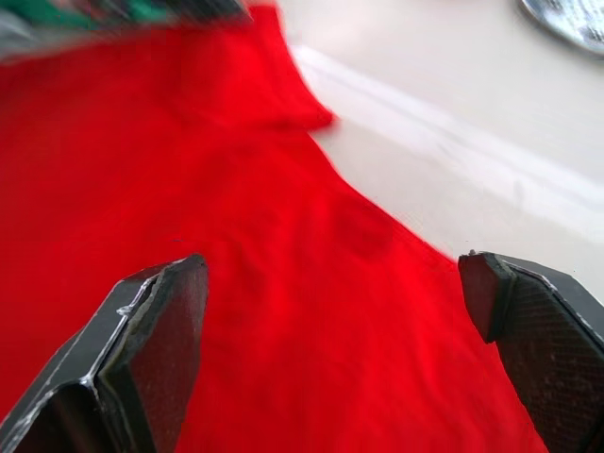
Please tell me whether the spot at x=480, y=208 or the spot at x=143, y=297 is farther from the camera.
Options: the spot at x=143, y=297 | the spot at x=480, y=208
the spot at x=480, y=208
Please tell me whether the spot at x=163, y=304 or the spot at x=520, y=232 is farther from the camera.
Options: the spot at x=520, y=232 | the spot at x=163, y=304
the spot at x=520, y=232
Please tell me whether the spot at x=494, y=218 or the spot at x=159, y=361 is farther from the camera.
Options: the spot at x=494, y=218 | the spot at x=159, y=361
the spot at x=494, y=218
Is the camera more than 49mm away from the spot at x=550, y=437?
Options: Yes | No
Yes
